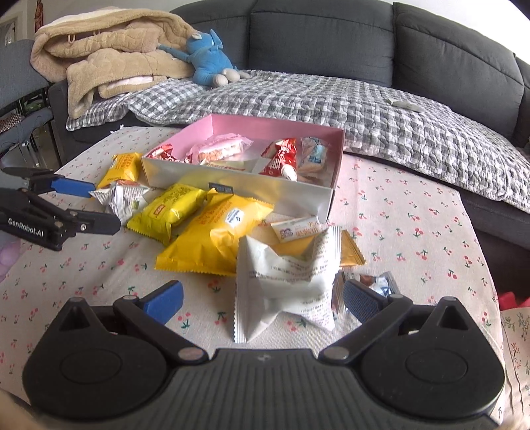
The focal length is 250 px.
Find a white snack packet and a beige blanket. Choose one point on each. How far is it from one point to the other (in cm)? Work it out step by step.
White snack packet: pixel (273, 284), depth ≈ 15.5 cm
Beige blanket: pixel (100, 48), depth ≈ 61.6 cm
Difference in the image plane ≈ 98.1 cm
Depth difference = 61.6 − 15.5 = 46.1 cm
Straight-line distance = √(difference in the image plane² + depth difference²) = √(98.1² + 46.1²) = 108.4 cm
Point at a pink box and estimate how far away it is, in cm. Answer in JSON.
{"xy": [291, 197], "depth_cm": 26.2}
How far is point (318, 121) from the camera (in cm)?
41.1
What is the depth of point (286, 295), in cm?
15.1
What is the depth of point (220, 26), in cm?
80.5
